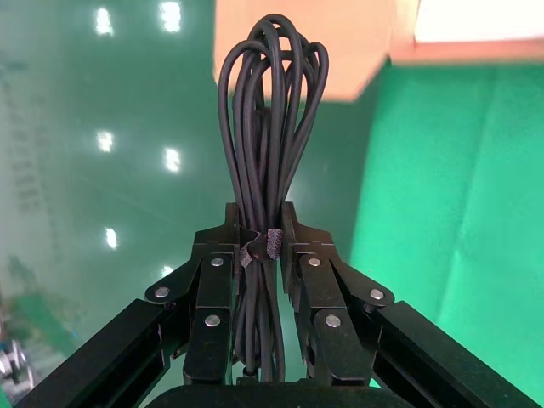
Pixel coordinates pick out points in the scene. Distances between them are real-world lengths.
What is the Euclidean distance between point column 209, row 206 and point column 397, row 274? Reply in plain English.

The vector from point column 209, row 206 to point column 397, row 274 has a length of 12.4 inches.

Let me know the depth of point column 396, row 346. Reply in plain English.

Looking through the camera, point column 396, row 346 is about 3.9 inches away.

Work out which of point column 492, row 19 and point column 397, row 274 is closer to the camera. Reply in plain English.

Between point column 492, row 19 and point column 397, row 274, the lens is nearest to point column 492, row 19.

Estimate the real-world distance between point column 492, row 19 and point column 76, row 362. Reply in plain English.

The distance from point column 492, row 19 to point column 76, row 362 is 16.2 inches.

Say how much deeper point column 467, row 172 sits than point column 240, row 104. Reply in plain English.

Along the optical axis, point column 467, row 172 is offset behind point column 240, row 104 by 9.3 inches.

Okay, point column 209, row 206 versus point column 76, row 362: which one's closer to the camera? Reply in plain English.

Between point column 209, row 206 and point column 76, row 362, the one that comes first in depth is point column 76, row 362.

